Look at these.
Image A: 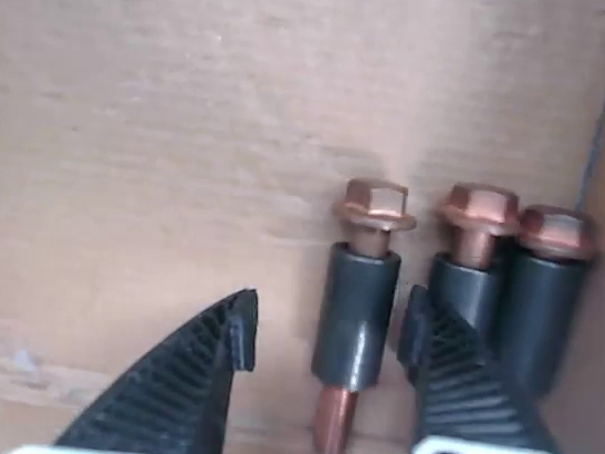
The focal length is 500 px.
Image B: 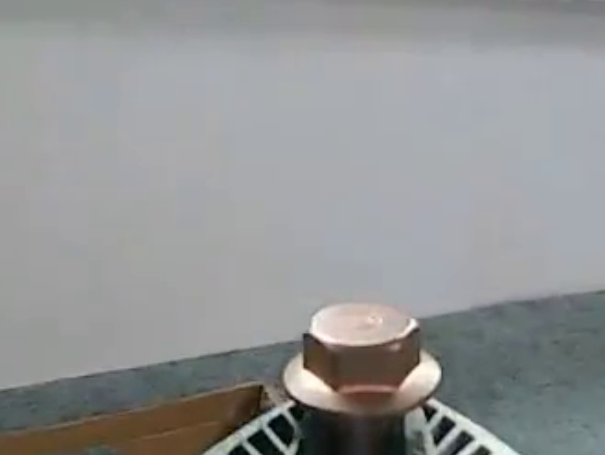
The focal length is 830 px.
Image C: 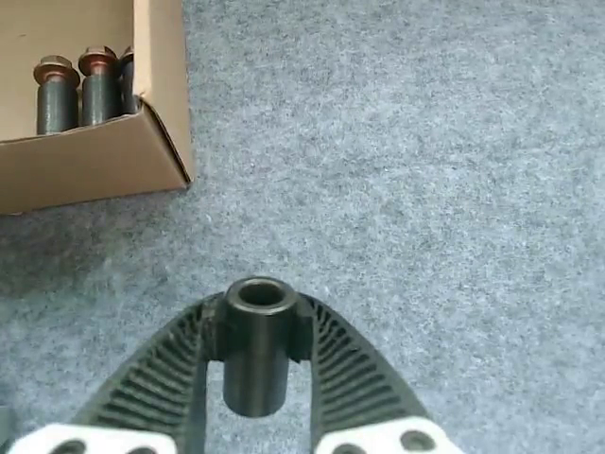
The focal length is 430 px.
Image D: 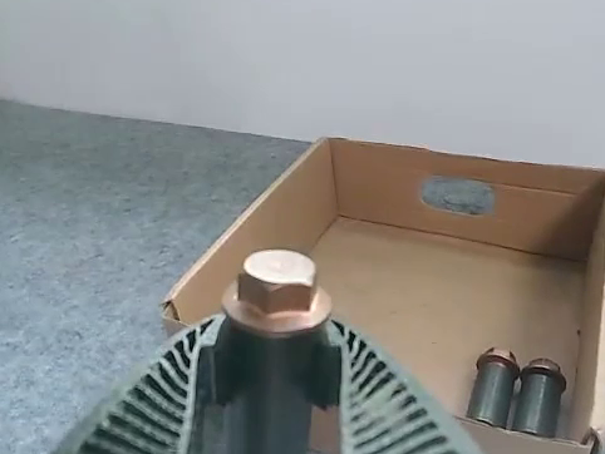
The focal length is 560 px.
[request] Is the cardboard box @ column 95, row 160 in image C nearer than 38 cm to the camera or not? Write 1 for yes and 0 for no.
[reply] 1
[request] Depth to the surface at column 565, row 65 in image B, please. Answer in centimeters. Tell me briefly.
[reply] Around 53.8 cm.
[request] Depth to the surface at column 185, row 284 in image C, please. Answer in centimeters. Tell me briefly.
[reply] Roughly 19.3 cm from the viewpoint.
